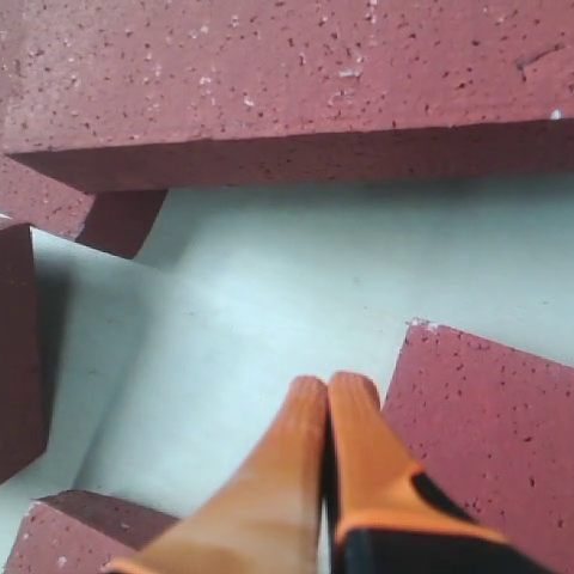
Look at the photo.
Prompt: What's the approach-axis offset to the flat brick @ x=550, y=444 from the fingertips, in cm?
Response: 6.7 cm

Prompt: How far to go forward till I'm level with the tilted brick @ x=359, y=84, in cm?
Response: 9.8 cm

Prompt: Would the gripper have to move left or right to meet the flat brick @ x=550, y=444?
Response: right

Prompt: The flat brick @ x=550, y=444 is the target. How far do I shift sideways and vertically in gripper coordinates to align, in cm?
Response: right: 7.6 cm / down: 5.8 cm

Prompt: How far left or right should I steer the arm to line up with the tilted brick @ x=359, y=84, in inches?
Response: right: 0.4 in

